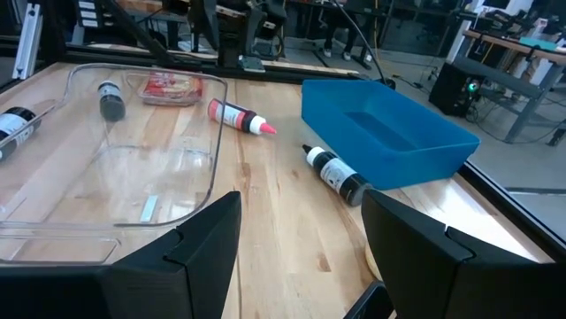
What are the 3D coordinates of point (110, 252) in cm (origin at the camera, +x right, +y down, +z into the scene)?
(-15.1, 8.4, 25.1)

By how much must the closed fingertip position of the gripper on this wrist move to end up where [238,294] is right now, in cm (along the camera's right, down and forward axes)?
(-4.6, 9.5, 12.7)

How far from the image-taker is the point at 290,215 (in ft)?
1.06

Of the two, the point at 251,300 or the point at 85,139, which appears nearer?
the point at 251,300

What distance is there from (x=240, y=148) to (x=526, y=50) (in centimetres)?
350.0

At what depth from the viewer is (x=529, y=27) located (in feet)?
9.76

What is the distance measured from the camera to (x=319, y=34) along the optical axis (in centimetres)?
436.0

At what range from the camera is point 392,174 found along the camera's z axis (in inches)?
14.67

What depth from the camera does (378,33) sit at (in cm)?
439.8

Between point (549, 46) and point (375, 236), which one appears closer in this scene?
point (375, 236)

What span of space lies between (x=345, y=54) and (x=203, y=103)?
4267 mm

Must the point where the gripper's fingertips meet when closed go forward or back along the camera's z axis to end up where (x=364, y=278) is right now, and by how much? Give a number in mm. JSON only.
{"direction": "forward", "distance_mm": 159}

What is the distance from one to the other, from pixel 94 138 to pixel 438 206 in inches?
18.64

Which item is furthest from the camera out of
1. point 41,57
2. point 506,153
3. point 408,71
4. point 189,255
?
point 408,71

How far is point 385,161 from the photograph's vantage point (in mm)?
363

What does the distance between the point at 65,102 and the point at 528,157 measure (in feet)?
11.14

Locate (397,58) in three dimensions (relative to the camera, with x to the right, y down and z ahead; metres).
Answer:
(1.853, -1.567, 4.565)

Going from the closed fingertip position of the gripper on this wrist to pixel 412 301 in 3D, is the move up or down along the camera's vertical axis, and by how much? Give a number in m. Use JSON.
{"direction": "down", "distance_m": 0.019}

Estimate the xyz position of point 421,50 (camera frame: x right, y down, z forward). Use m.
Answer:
(2.223, -1.699, 4.530)

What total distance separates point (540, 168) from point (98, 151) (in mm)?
3253

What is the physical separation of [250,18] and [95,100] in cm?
29.6

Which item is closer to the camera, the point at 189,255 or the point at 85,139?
the point at 189,255

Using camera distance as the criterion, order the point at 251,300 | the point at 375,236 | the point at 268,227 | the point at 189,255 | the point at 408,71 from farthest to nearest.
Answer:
the point at 408,71
the point at 268,227
the point at 251,300
the point at 375,236
the point at 189,255

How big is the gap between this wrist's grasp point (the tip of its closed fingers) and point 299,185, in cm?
26.6

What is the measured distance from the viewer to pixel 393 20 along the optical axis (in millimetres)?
4311

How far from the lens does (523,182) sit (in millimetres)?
2225

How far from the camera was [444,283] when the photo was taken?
62mm
